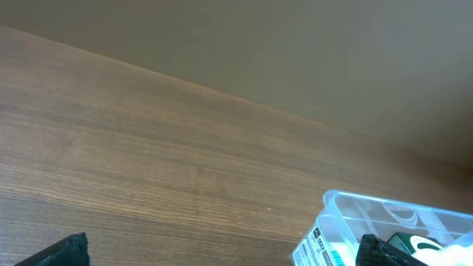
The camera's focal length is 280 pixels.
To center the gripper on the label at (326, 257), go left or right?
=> right
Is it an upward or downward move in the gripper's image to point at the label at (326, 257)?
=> down
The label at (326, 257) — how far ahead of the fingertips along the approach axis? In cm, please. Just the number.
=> 12.1
